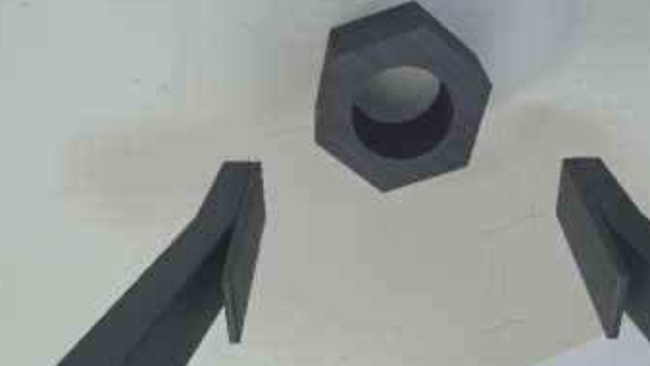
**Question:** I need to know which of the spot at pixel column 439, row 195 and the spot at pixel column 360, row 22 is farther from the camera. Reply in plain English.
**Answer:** I'd go with the spot at pixel column 439, row 195.

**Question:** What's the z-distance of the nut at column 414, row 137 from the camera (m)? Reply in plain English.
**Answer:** Looks like 0.189m.

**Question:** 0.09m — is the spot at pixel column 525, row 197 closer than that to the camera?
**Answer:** Nope

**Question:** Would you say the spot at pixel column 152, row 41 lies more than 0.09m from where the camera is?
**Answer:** Yep

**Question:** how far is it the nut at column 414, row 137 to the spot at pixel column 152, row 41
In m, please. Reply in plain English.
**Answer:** Roughly 0.070m.

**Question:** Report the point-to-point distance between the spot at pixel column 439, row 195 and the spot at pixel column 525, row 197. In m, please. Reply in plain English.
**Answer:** Close to 0.025m.

